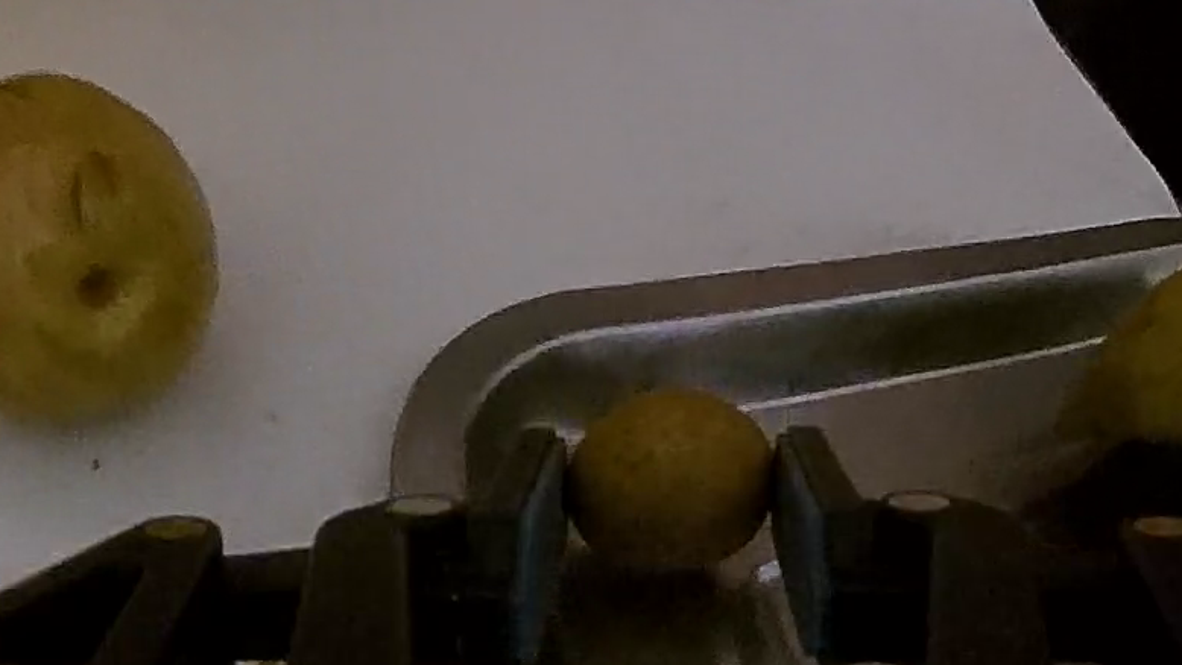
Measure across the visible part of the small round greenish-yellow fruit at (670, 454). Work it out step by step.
Actual size ≈ 2.4 cm
Edge pixels: (670, 387), (670, 573)
Size in the image = 573 − 387 = 186 px
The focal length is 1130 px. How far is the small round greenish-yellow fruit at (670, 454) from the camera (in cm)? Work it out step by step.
Depth = focal length × actual size ÷ size in the image = 1130 × 2.4 ÷ 186 = 14.6 cm
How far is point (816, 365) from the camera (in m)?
0.204
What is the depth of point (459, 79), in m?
0.267
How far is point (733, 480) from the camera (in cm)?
14.1
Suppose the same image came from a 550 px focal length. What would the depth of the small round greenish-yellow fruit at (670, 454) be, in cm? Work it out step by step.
Depth = focal length × actual size ÷ size in the image = 550 × 2.4 ÷ 186 = 7.1 cm
